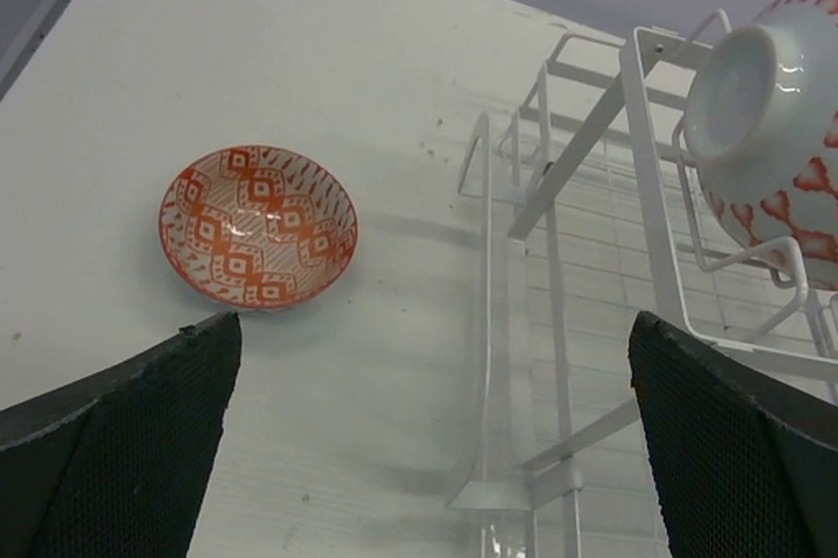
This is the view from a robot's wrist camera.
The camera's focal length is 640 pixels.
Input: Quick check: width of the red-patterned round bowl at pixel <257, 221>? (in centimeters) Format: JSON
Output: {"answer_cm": 11.8}
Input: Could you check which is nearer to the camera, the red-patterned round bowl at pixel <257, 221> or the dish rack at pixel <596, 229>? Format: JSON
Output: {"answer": "red-patterned round bowl"}
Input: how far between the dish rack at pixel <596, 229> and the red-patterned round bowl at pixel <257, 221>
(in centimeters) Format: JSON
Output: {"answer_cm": 27.8}
